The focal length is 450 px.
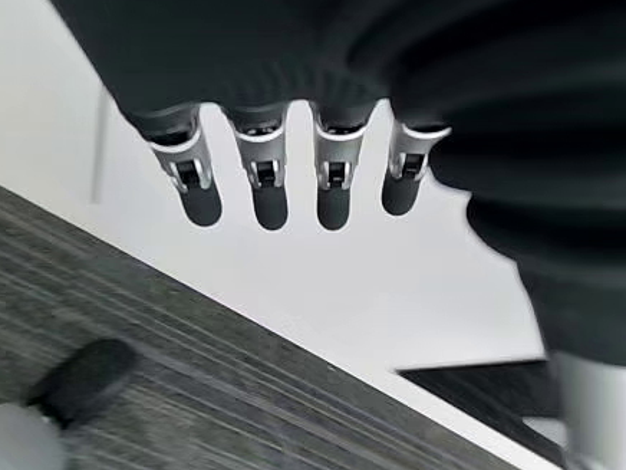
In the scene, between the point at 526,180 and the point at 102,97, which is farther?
the point at 102,97

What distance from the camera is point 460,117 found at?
6.4cm

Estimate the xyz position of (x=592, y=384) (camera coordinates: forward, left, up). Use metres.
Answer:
(0.099, -0.066, -0.035)

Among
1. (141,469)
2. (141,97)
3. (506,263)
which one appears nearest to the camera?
(141,97)

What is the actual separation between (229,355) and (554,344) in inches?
20.53

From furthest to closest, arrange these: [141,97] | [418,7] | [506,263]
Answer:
[506,263], [141,97], [418,7]

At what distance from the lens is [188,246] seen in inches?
21.44

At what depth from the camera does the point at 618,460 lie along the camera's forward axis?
0.119 m

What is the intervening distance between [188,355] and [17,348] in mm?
175

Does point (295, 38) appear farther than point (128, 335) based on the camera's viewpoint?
No

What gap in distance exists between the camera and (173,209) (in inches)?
18.87

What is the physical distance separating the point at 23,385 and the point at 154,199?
9.52 inches

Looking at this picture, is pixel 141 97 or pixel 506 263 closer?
pixel 141 97

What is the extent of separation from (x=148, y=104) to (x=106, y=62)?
12mm

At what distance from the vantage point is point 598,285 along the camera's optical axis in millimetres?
72

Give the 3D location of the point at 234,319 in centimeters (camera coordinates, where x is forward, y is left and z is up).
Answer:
(58.9, 10.4, -11.4)

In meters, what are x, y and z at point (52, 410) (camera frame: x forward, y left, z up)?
(0.459, 0.270, -0.183)

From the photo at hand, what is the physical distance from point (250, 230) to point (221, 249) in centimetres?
8.4

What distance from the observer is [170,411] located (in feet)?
1.722

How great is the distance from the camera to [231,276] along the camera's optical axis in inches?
22.29

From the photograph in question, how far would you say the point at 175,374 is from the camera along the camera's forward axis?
1.769ft

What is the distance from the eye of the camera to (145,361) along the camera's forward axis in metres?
0.529
